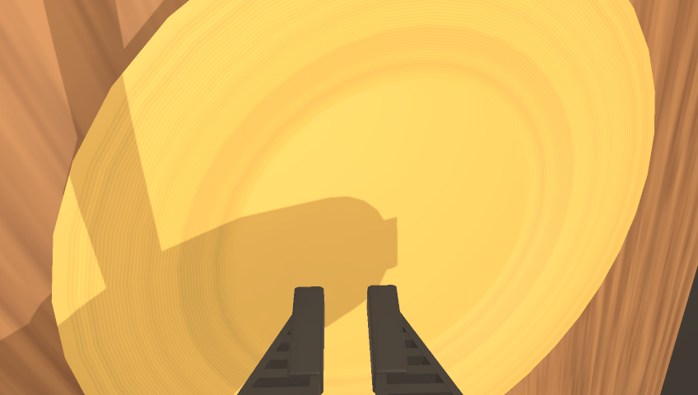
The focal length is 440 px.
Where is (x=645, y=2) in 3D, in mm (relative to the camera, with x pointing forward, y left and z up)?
(170, -114, 75)

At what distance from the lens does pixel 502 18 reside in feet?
0.44

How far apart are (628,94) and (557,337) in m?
0.12

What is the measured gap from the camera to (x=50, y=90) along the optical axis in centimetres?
10.8

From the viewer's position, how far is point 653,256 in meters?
0.26

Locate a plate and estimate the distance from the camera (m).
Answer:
(351, 187), 0.149 m

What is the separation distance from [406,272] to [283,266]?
0.171ft

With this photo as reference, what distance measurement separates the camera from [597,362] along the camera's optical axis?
0.29 m

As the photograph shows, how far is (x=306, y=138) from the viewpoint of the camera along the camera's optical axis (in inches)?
5.32

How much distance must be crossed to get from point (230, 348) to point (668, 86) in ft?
0.70

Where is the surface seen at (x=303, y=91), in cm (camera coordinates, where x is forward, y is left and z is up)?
(12.4, 1.3, 3.0)

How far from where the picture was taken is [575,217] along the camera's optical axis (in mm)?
193

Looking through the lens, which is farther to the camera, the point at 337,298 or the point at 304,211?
the point at 337,298

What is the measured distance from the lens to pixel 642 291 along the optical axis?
10.69 inches

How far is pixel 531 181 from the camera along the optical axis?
183 millimetres

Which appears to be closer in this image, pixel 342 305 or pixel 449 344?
pixel 342 305

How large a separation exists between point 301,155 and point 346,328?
0.259 feet

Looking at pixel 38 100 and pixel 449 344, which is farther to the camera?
pixel 449 344
